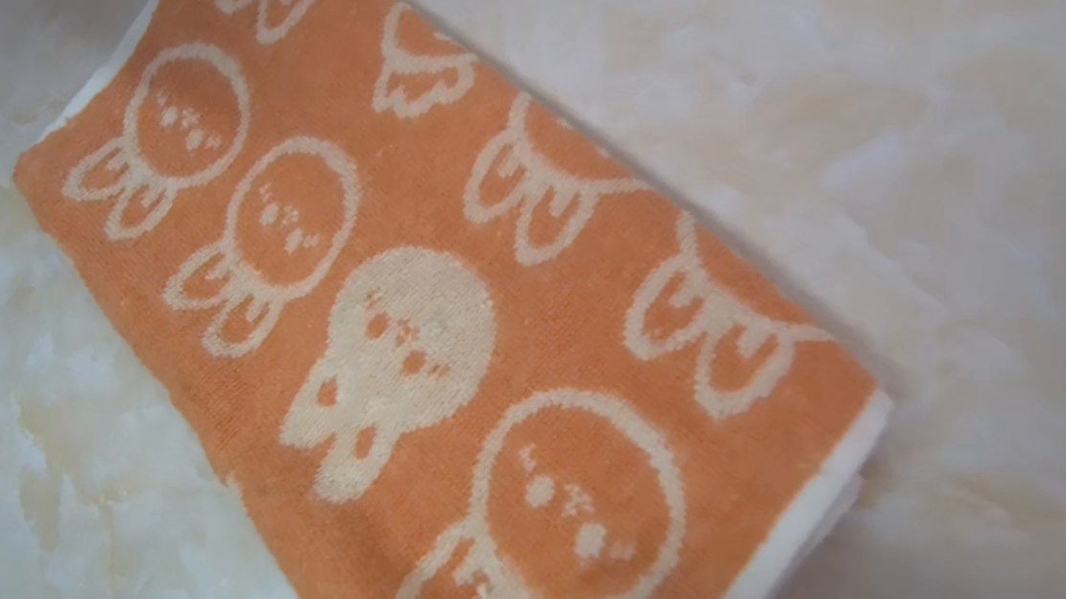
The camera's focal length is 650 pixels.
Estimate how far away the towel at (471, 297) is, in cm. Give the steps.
True size ~ 12.7 cm
Edge pixels: (271, 547), (594, 144)
Apparent size = sqrt((594 - 271)**2 + (547 - 144)**2) = 516 px
Depth = focal length * true size / apparent size = 650 * 12.7 / 516 = 16.0 cm
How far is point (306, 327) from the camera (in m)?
0.178
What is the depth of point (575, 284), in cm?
16.0
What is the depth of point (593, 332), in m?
0.155
